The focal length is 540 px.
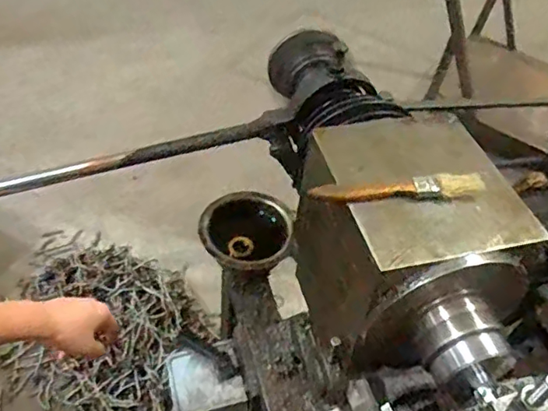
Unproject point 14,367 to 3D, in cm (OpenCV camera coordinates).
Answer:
(-65.5, 41.0, 136.2)

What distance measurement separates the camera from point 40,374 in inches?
53.76

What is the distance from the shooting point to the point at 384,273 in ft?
1.372

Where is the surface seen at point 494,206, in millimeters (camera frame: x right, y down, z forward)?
(190, 1, 465)

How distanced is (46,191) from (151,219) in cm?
33.2

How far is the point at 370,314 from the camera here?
1.491 ft

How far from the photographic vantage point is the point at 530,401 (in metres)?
0.393

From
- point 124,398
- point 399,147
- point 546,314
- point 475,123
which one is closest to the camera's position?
point 399,147

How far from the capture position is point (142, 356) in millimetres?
1329

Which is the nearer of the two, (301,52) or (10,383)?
(301,52)

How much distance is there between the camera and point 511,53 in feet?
7.691

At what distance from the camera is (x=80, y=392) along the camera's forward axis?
1.323 m

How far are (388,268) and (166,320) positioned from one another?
1054 mm

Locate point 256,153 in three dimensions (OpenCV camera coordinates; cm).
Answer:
(-5.4, -16.0, 166.4)

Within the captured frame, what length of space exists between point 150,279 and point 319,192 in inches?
42.14

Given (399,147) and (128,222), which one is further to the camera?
(128,222)

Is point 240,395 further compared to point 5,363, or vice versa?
point 5,363

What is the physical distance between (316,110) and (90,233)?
123.7 centimetres

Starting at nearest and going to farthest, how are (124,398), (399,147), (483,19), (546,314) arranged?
(399,147) → (546,314) → (124,398) → (483,19)

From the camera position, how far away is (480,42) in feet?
7.878

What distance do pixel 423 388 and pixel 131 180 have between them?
1324mm

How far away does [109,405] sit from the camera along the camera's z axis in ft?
4.249

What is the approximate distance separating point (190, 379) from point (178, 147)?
0.320m
